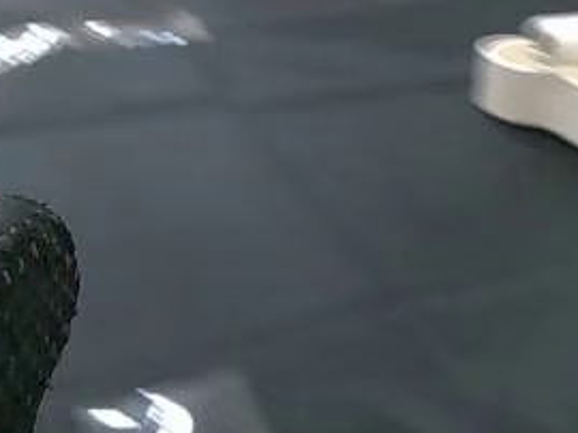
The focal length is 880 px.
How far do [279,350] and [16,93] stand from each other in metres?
0.259

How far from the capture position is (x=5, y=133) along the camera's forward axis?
0.446 m

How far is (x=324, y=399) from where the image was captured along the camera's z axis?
29.3 centimetres

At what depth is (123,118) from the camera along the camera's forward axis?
464mm

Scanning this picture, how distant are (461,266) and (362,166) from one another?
3.49 inches

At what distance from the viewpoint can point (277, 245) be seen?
36.9cm

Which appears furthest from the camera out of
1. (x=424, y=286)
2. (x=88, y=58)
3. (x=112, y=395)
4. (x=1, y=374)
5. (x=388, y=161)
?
(x=88, y=58)

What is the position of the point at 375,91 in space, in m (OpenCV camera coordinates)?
(0.050, -0.073, 0.505)

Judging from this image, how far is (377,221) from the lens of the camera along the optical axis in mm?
388

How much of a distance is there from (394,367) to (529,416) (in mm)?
47

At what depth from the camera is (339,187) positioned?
412mm

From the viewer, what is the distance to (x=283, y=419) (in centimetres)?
28.5

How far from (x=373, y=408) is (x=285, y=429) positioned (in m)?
0.031

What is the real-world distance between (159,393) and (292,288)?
74 mm

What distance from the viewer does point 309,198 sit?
0.402 m

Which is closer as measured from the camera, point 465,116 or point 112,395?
point 112,395

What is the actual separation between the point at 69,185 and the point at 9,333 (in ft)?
1.092

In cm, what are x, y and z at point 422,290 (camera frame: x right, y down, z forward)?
(5.2, 2.9, 34.6)

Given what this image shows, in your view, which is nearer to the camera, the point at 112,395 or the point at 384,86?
the point at 112,395

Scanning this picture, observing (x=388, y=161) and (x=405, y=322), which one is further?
(x=388, y=161)

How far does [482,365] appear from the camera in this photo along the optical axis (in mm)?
311

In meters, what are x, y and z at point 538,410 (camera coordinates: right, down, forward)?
(0.082, 0.063, 0.292)

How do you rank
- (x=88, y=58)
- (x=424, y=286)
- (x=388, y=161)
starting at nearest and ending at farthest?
(x=424, y=286)
(x=388, y=161)
(x=88, y=58)
